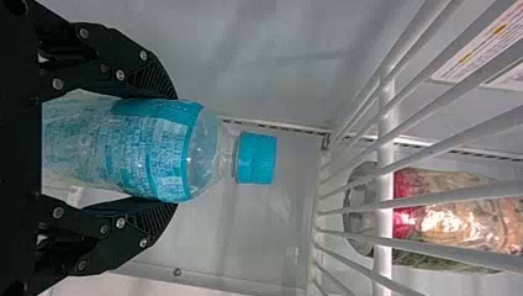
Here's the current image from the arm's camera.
Question: Suppose the image is cut in two down the middle and only the left piece is saved. Is the blue-capped bottle at (151, 148) in the saved piece? Answer in JSON.
Answer: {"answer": "yes"}

Question: Once the picture is given a quarter turn to the right, is the blue-capped bottle at (151, 148) positioned higher or lower than the cap at (257, 144)? Answer in JSON.
Answer: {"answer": "higher"}

